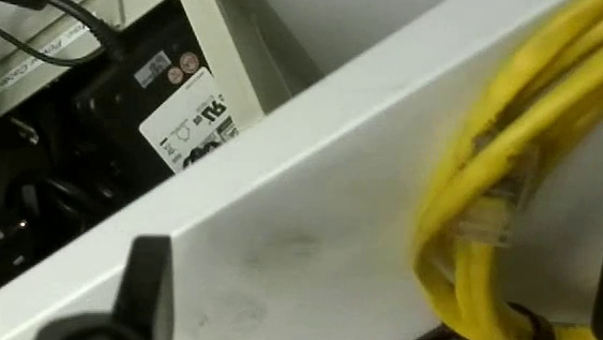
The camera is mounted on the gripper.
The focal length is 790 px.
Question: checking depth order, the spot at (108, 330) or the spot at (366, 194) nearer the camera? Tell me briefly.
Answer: The nearer one is the spot at (108, 330).

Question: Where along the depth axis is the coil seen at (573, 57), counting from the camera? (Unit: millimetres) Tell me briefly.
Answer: Estimated at 153 mm.

